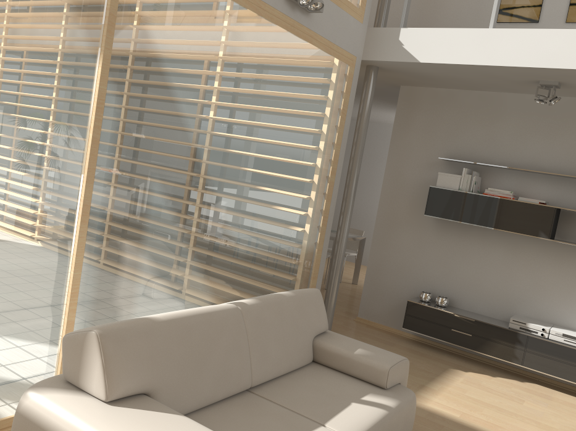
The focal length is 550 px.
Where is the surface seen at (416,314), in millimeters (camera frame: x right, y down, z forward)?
(1318, 1014, 5590)

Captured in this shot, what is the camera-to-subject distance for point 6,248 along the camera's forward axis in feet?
8.67

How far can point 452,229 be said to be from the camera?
571 cm

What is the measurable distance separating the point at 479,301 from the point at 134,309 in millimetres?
3629

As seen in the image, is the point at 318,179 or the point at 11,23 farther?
the point at 318,179

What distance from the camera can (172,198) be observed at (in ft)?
11.3

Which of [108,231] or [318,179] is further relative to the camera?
[318,179]

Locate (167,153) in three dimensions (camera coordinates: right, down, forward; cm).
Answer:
(-73, -37, 334)

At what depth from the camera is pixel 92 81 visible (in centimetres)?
285

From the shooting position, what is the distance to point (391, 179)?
6.09 meters

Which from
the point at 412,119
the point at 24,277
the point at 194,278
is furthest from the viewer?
the point at 412,119

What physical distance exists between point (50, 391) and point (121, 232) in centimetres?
114

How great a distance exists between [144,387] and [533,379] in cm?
425

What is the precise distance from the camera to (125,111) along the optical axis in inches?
119

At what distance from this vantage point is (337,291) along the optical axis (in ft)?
18.0

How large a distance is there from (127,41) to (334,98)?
2271 mm

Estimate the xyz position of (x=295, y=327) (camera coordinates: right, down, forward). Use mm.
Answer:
(44, 668, 3248)

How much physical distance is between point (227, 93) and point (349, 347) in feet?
6.04

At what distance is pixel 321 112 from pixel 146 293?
2.22 meters

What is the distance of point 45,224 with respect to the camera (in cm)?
279

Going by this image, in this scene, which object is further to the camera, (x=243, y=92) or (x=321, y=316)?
(x=243, y=92)

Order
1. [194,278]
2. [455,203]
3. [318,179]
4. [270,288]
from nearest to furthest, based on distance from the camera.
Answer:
[194,278] → [270,288] → [318,179] → [455,203]

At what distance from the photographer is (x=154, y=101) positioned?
3182mm
